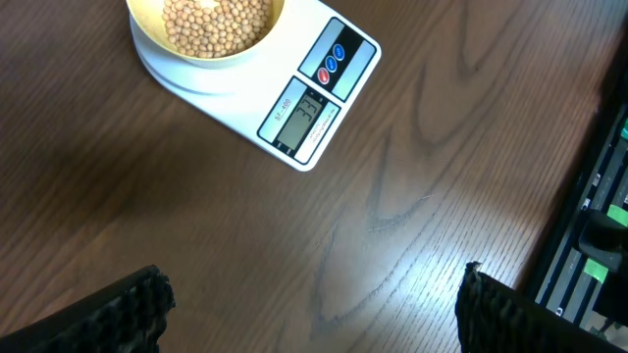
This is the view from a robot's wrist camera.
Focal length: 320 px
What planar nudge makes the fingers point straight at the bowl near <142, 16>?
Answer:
Approximately 0.132 m left and 0.076 m up.
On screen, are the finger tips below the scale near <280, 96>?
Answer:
Yes.
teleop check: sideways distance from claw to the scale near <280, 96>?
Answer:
0.034 m left, more or less.
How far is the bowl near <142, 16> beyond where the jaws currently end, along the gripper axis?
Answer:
The bowl near <142, 16> is 0.199 m ahead.
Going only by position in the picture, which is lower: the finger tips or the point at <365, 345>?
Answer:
In the picture, the point at <365, 345> appears lower than the finger tips.
